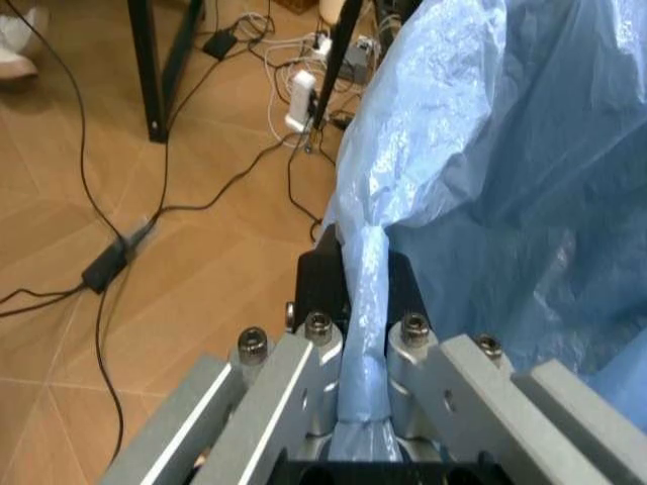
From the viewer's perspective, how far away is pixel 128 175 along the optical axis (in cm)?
102.5

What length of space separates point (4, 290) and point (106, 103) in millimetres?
592

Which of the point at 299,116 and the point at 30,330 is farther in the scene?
the point at 299,116

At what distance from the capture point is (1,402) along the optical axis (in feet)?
2.231

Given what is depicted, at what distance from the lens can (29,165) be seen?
963 millimetres

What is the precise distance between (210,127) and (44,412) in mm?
813

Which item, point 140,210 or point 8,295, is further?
point 140,210

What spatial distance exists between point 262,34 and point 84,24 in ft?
2.453

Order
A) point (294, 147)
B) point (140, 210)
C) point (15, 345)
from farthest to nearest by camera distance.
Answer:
point (294, 147) > point (140, 210) > point (15, 345)

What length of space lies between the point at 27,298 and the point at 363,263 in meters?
1.014

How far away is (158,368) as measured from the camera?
77.7 cm

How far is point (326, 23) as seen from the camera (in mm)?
1803

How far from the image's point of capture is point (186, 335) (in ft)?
2.723

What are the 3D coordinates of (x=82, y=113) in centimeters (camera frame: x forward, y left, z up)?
(107.2, 80.4, 32.6)

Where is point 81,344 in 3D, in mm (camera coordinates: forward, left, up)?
(765, 576, -177)

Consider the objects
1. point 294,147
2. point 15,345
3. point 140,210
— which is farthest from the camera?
point 294,147

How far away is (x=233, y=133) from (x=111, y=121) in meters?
0.408

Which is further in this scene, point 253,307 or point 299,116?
point 299,116

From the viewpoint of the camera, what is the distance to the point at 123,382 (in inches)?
29.38

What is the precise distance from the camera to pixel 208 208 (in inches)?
40.75

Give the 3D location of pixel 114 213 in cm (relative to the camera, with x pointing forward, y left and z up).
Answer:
(95.1, 61.5, 6.8)

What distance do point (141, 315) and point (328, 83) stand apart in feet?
2.468

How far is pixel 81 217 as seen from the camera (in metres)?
0.919
